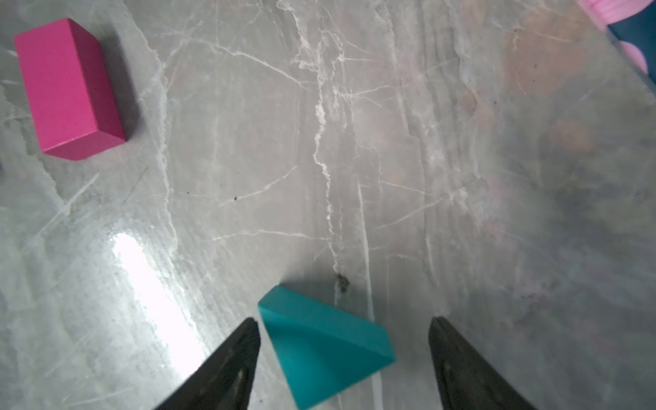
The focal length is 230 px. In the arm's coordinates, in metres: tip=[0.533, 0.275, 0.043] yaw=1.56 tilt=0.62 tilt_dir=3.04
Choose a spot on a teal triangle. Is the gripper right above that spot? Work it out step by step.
Teal triangle: pixel (320, 340)
Going straight down, the gripper lands at: (344, 335)
Gap right in the picture ≈ -0.010 m
Gap up in the picture ≈ -0.001 m
Picture right, in the arm's axes = (cos(yaw), sin(yaw)) = (cos(1.56), sin(1.56)) = (0.011, 1.000)
Picture up, in the arm's axes = (-sin(yaw), cos(yaw)) = (-1.000, 0.011)
Move = gap right × picture right + gap up × picture up = -0.010 × (0.011, 1.000) + (-0.001) × (-1.000, 0.011) = (0.001, -0.010) m
New position = tip + move = (0.533, 0.275) + (0.001, -0.010) = (0.534, 0.265) m
Distance to move = √(0.001² + (-0.010)²) = 0.010 m
Lined up (within 0.02 m)? 0.010 < 0.02, so yes
